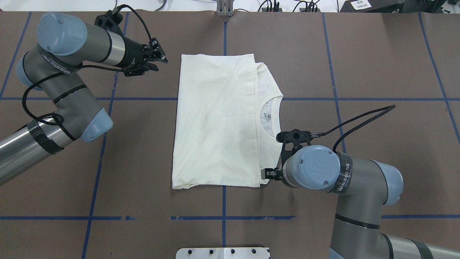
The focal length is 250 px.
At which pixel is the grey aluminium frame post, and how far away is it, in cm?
(224, 8), 99.4 cm
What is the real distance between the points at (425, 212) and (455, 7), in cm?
105.0
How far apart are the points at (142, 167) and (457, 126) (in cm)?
107.9
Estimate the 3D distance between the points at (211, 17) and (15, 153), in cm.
80.8
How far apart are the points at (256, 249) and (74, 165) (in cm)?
62.3
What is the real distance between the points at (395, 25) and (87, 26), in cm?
111.5
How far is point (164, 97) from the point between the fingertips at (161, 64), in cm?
16.2
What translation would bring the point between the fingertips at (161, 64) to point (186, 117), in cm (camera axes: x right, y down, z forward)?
6.1, 15.8, 9.5
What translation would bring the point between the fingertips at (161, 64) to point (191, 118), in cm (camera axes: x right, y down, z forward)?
7.8, 16.2, 8.9
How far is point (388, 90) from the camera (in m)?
0.926
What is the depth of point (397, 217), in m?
0.763
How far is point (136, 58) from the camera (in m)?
0.615
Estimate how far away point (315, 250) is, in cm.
72.9
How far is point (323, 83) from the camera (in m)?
0.927
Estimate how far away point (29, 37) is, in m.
0.982
